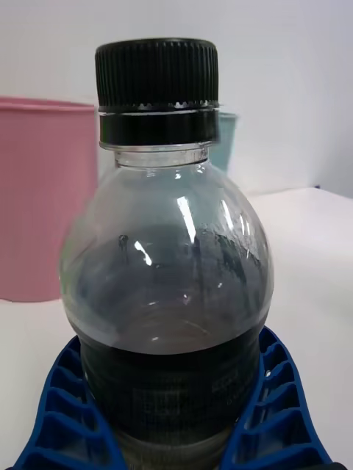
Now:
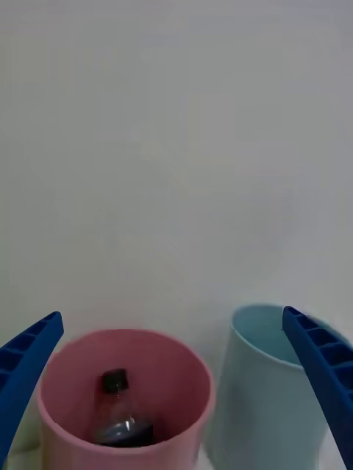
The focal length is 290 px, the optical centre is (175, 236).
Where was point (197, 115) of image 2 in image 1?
out of view
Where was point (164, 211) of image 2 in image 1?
out of view
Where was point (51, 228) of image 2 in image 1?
out of view
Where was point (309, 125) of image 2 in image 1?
out of view
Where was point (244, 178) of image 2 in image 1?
out of view
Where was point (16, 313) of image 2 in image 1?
out of view
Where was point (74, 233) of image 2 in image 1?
out of view
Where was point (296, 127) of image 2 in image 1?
out of view
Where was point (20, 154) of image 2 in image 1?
out of view
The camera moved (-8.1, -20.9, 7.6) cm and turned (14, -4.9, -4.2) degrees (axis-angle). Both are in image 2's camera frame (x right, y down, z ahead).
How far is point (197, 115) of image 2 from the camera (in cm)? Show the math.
In image 1: out of view, so can't triangulate
Estimated depth ≈ 41.0 cm
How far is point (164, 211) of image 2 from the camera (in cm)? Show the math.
In image 1: out of view, so can't triangulate
Estimated depth ≈ 41.7 cm
